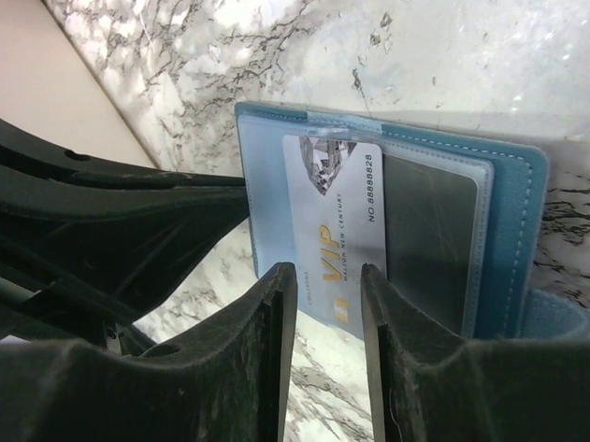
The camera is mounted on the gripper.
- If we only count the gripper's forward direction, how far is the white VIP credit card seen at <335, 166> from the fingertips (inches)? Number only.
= 1.4
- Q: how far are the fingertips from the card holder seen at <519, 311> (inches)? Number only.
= 2.6
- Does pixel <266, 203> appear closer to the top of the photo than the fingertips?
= yes
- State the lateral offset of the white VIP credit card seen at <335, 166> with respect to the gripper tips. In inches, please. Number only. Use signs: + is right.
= +0.1
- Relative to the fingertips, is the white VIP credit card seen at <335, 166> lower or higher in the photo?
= higher
